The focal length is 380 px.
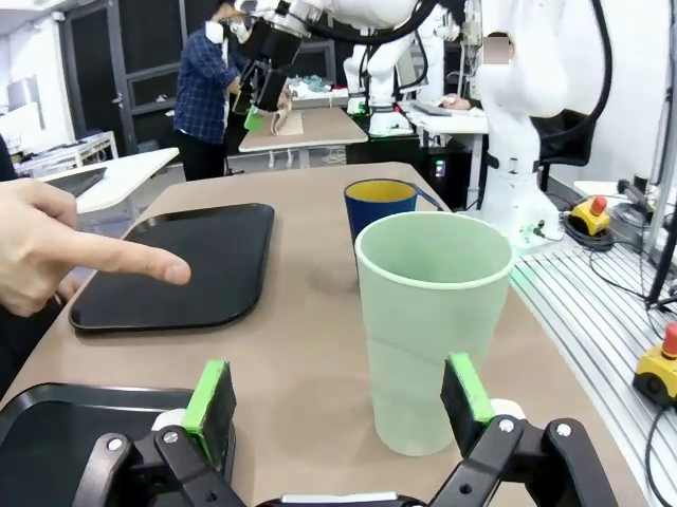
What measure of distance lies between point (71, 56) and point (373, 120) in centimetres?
474.5

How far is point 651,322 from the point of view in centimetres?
52.9

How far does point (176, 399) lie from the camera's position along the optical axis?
0.30m

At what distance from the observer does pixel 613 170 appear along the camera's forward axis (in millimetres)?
2486

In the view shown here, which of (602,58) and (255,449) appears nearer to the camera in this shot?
(255,449)

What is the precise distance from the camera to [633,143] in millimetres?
2183

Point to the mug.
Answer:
(381, 209)

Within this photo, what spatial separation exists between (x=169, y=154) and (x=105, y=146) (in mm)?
3341

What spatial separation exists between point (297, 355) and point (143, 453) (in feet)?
0.90

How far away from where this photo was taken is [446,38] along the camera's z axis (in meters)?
2.60

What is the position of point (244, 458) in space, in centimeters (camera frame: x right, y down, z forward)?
(-7.0, 15.0, 25.9)

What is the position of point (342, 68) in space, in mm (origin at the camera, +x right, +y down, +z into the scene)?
(66, -2423, 4385)

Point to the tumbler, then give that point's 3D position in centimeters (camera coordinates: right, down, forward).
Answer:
(433, 325), at (4.7, 3.2, 18.2)

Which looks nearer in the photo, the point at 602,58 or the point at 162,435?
the point at 162,435

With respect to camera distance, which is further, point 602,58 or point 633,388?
point 602,58

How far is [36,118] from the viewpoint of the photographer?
2.91 m

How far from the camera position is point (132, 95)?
13.820ft

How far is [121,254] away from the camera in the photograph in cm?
18.5

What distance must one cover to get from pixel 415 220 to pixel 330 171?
2.197ft
